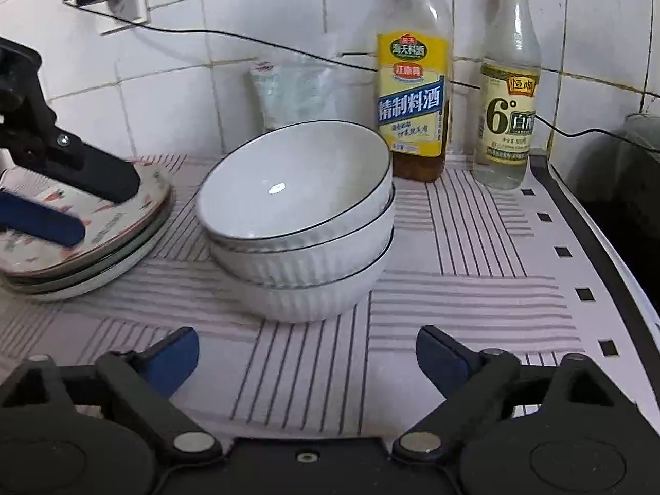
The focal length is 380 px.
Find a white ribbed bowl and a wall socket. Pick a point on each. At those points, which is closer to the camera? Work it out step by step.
White ribbed bowl: pixel (336, 259), depth ≈ 19.9 cm
Wall socket: pixel (132, 8), depth ≈ 41.1 cm
Depths: 19.9 < 41.1
Closer: white ribbed bowl
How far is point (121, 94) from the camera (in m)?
0.500
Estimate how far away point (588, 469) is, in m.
0.040
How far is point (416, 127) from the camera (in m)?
0.386
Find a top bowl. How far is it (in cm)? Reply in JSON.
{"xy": [310, 182], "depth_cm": 27.5}
